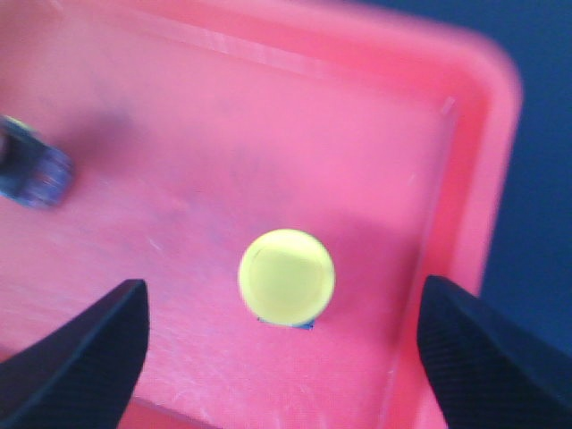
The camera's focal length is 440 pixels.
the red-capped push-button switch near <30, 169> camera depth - 23.6 centimeters
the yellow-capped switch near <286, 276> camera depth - 18.9 centimeters
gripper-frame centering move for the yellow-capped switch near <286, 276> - 0.1 centimeters right / 2.7 centimeters down
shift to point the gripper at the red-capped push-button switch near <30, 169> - 13.4 centimeters left / 0.2 centimeters up
